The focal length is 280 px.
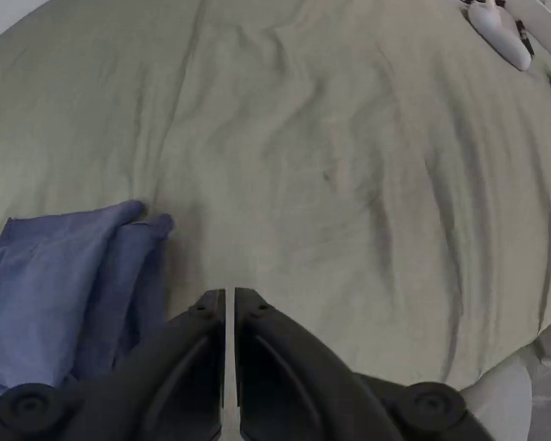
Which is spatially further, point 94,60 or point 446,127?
point 94,60

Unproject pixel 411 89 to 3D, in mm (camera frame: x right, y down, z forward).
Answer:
(140, -123, 240)

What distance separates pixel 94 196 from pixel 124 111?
10.2 cm

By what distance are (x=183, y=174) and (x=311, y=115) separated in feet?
0.397

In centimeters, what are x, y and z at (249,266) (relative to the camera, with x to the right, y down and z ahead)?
(-1.7, 3.1, 18.7)

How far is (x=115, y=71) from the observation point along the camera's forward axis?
0.918ft

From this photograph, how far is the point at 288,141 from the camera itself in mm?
222

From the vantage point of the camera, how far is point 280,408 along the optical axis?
7.3cm

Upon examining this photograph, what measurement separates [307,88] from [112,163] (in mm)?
198

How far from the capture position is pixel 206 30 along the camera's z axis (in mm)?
295

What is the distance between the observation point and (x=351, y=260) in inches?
7.31

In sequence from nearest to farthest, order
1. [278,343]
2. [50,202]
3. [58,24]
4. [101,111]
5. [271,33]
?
[278,343] < [50,202] < [101,111] < [271,33] < [58,24]

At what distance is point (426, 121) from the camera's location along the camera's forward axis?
225 mm

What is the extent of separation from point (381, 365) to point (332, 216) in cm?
10.7

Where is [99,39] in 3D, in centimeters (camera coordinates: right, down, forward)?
(-27.8, -28.9, 32.3)

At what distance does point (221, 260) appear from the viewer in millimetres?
189

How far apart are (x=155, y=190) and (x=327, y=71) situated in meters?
0.200

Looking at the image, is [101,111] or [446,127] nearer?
[446,127]

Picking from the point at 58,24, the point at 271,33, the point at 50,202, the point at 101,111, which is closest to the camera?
the point at 50,202

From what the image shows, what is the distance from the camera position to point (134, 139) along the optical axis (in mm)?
233

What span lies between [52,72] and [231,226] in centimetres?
41.5

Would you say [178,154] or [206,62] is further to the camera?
[206,62]

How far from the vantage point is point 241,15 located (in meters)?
0.304
